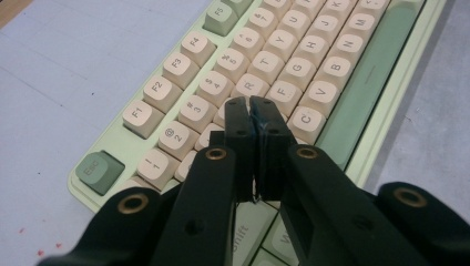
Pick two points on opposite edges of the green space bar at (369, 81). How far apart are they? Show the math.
True size ~ 1.7 cm
Edges: (353, 74), (382, 88)
Size in pixels = sqrt((382 - 353)**2 + (88 - 74)**2) = 32 px
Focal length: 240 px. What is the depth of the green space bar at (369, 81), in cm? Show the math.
Distance from the camera = focal length * true size / size in pixels = 240 * 1.7 / 32 = 12.8 cm
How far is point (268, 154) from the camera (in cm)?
8.4
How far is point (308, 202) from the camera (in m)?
0.063
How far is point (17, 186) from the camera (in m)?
0.175
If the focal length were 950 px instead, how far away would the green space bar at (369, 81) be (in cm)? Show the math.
Distance from the camera = focal length * true size / size in pixels = 950 * 1.7 / 32 = 50.5 cm
